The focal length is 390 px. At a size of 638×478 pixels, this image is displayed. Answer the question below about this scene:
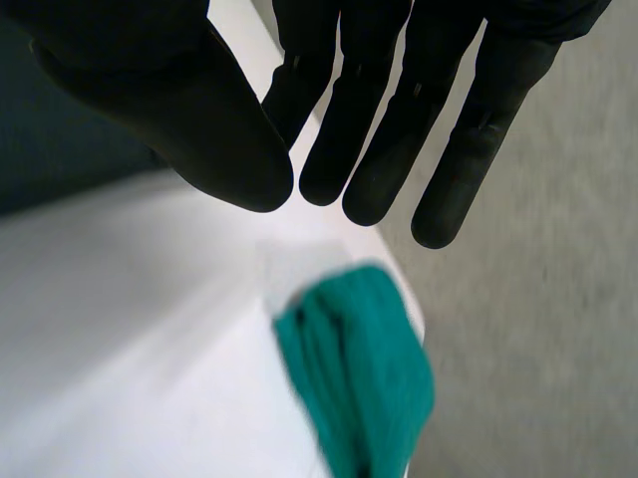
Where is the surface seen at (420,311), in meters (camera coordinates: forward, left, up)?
(0.705, -0.188, -0.136)

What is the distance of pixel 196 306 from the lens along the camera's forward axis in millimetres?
265

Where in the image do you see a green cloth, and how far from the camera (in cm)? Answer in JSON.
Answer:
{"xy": [358, 369], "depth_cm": 30.1}

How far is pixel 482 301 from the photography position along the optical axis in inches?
26.38

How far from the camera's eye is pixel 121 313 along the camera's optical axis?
0.217 meters

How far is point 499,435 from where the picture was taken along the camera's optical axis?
2.428 ft

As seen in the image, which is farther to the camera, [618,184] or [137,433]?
[618,184]

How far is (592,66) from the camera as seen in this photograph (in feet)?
1.708

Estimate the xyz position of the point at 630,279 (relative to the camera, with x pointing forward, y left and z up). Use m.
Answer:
(0.585, -0.474, -0.066)

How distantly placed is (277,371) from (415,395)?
16.9 centimetres

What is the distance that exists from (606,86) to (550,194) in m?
0.158

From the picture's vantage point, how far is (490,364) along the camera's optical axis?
2.304 ft

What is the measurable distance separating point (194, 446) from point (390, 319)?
0.243 m

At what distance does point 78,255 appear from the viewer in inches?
8.27

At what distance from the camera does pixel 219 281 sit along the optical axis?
0.961ft

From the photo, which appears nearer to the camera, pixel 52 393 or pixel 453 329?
pixel 52 393

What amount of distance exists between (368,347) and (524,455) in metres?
0.647
